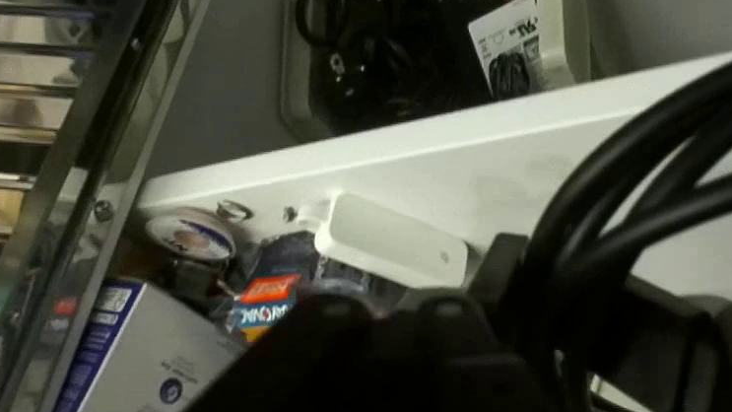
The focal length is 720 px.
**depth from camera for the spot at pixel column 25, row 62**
The camera is 43.2 centimetres from the spot at pixel column 25, row 62.

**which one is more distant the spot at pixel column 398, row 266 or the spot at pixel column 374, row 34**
The spot at pixel column 374, row 34 is farther.

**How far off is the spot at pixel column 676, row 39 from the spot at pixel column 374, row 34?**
Around 27.5 centimetres, point to point.

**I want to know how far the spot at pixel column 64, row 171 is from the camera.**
Close to 35.3 centimetres.

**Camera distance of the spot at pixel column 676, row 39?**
The camera is 62.5 centimetres from the spot at pixel column 676, row 39.

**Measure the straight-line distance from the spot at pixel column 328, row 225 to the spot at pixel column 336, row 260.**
~2.9 centimetres

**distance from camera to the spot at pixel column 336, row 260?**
34.7 centimetres or so.

